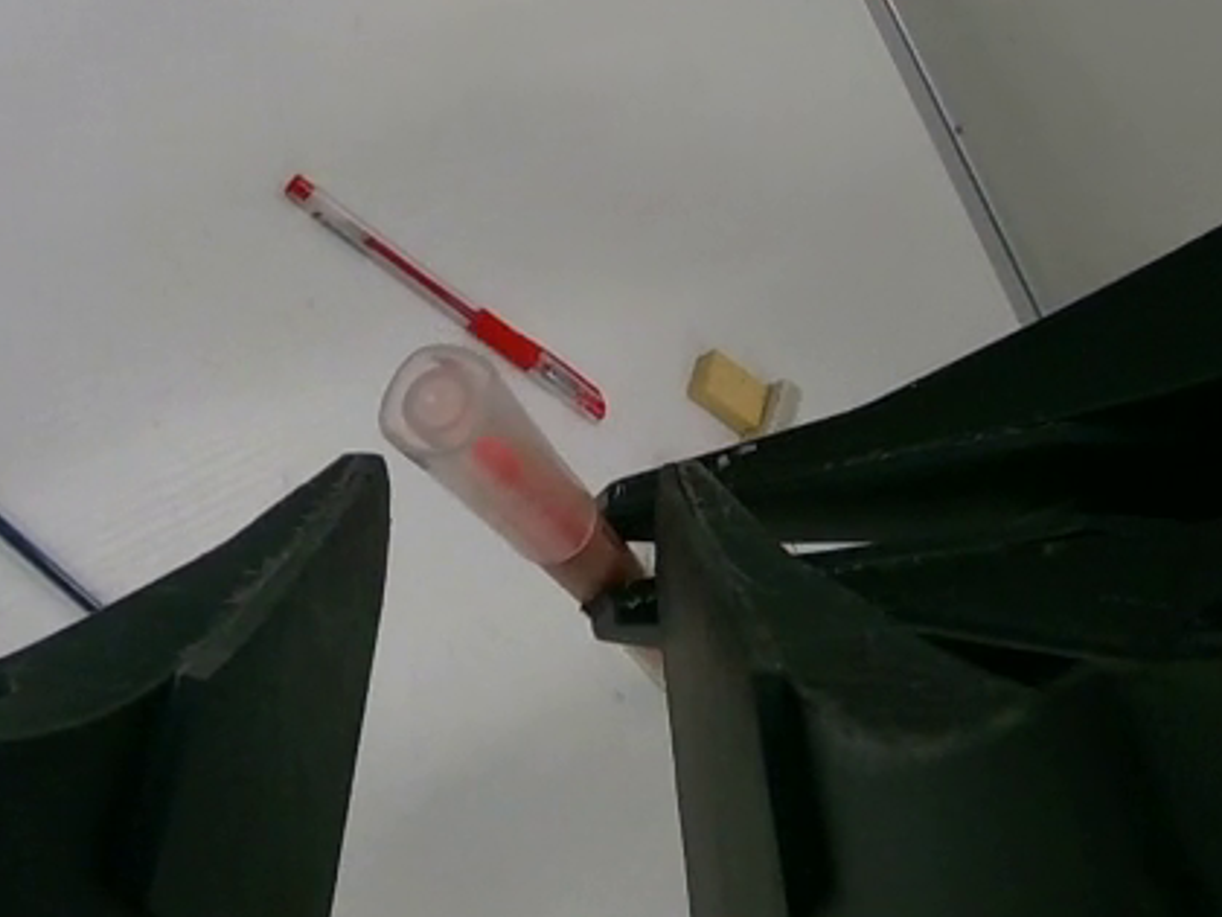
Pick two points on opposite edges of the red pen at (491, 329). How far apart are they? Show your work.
Actual span: about 14.6 cm
Edges: (289, 186), (603, 408)
Span in the image = sqrt((603 - 289)^2 + (408 - 186)^2) = 385 px
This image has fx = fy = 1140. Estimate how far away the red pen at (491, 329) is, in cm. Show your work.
Distance = focal length * actual span / span in the image = 1140 * 14.6 / 385 = 43.2 cm
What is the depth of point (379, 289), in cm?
41.2
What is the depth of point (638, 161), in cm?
51.1
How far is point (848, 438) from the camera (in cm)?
15.0
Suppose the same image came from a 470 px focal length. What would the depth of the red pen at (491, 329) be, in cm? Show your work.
Distance = focal length * actual span / span in the image = 470 * 14.6 / 385 = 17.8 cm
